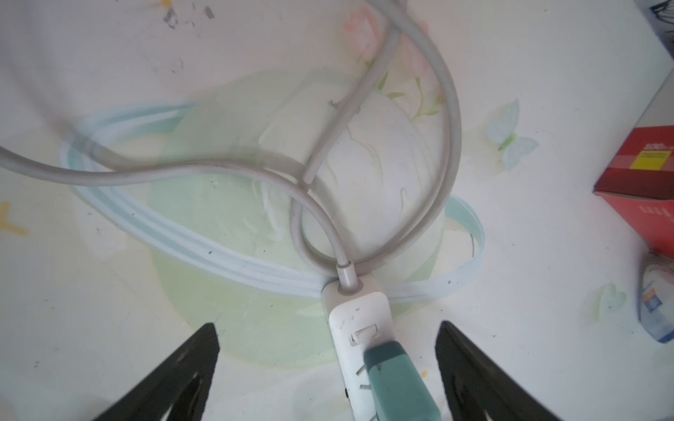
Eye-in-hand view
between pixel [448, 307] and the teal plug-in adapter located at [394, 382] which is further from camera Pixel [448, 307].
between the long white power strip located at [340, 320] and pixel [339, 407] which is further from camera Pixel [339, 407].
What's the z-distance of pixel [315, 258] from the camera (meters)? 0.160 meters.
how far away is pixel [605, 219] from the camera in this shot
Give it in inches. 8.2 inches.
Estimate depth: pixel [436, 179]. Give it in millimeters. 170 millimeters.
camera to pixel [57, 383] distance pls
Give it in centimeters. 14.8 centimeters.
